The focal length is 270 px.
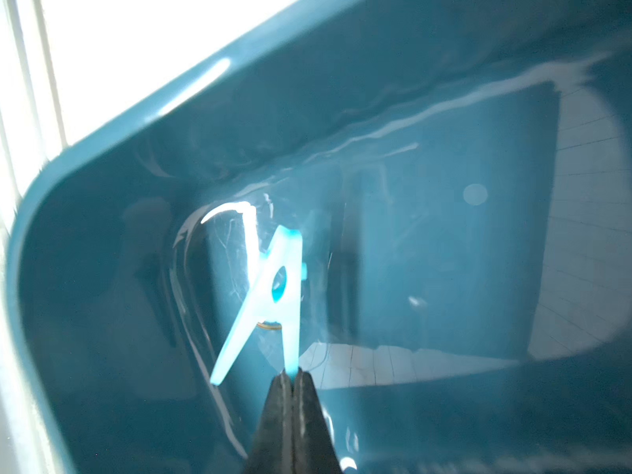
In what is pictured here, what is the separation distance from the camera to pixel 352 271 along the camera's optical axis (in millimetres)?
120

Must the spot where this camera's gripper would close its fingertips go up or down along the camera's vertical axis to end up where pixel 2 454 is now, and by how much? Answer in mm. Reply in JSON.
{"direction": "down", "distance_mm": 109}

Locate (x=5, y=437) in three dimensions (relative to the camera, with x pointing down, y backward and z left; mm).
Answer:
(144, -183, 239)

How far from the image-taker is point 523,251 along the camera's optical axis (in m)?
0.109

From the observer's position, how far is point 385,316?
0.122 meters

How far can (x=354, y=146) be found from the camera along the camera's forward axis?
10.9 cm

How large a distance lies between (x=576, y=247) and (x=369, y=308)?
3.08 inches

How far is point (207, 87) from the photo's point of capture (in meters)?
0.060

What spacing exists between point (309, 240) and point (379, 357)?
2.38 inches

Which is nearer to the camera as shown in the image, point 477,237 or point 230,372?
point 477,237

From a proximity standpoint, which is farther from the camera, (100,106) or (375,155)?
(100,106)

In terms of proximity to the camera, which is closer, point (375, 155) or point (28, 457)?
point (375, 155)

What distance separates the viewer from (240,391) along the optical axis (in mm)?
140

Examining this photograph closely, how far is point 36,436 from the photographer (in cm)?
17.6

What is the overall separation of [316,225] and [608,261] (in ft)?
0.352

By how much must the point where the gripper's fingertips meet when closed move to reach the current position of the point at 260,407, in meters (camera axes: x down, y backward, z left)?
(0.033, -0.043, 0.022)

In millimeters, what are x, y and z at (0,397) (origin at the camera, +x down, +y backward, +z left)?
(112, -178, 235)

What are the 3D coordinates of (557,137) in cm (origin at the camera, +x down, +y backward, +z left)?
(-3.3, -10.1, -8.5)

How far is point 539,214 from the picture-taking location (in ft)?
0.349

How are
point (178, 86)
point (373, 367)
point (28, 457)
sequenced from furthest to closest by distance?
point (28, 457) → point (373, 367) → point (178, 86)

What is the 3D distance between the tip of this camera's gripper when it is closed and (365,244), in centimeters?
6.0

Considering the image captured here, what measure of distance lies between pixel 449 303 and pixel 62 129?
0.217m

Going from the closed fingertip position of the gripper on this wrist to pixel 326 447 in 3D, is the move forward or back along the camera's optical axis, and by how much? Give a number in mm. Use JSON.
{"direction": "back", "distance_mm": 33}

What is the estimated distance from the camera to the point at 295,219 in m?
0.119

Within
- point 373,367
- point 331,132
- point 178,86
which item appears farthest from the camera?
point 373,367

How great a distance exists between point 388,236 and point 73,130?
0.581 ft

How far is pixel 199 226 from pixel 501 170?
0.423ft
